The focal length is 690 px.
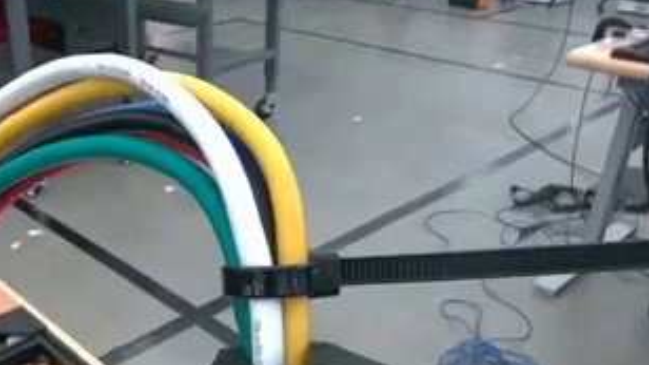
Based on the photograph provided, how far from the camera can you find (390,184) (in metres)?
3.328

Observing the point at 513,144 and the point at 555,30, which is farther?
the point at 555,30

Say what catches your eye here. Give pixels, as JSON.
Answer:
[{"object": "zip tie", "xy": [281, 277]}]

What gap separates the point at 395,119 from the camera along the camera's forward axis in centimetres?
416.1

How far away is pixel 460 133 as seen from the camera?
13.090ft

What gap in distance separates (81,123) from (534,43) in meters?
5.965

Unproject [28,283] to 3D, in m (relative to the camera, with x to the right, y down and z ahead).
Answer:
(-1.085, 0.365, 2.334)

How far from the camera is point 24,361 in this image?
69.7 centimetres

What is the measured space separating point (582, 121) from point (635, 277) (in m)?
1.697

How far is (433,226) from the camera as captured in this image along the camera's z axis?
295.4cm

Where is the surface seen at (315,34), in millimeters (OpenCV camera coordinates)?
(-114, -1198, 5831)

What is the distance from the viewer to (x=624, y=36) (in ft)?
7.863

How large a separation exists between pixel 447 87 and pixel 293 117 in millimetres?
1179

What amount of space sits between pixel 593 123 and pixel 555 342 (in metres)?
2.252

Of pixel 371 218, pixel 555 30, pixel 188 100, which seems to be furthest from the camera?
pixel 555 30

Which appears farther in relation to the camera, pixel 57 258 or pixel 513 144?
pixel 513 144

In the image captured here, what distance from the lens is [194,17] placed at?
11.402 ft

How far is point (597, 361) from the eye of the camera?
86.61 inches
